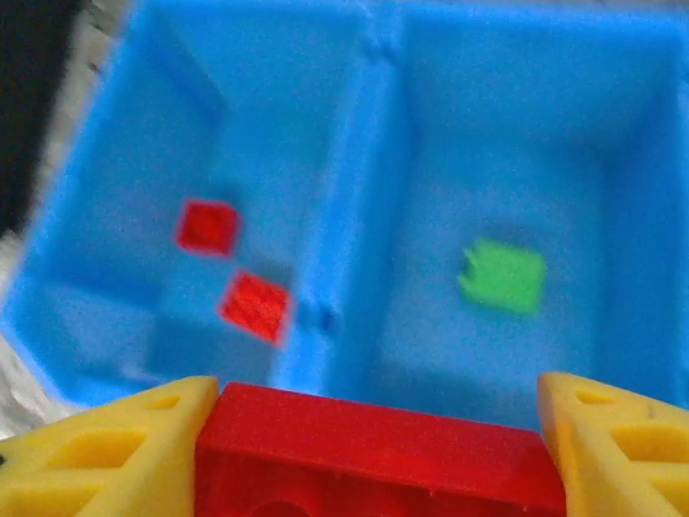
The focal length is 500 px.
Q1. To head to the bright blue three-compartment plastic tray at (377, 132), should the small red plastic lego brick at (208, 228) move down or up in the image?
Options: down | up
A1. up

Q2. To get the bright blue three-compartment plastic tray at (377, 132) over to the small red plastic lego brick at (208, 228), would it have to go right or left in the image?
Options: left | right
A2. left

Q3. Is the small red plastic lego brick at (208, 228) too wide to fit in the gripper, which opens to 20 mm?
Options: Yes | No
A3. Yes

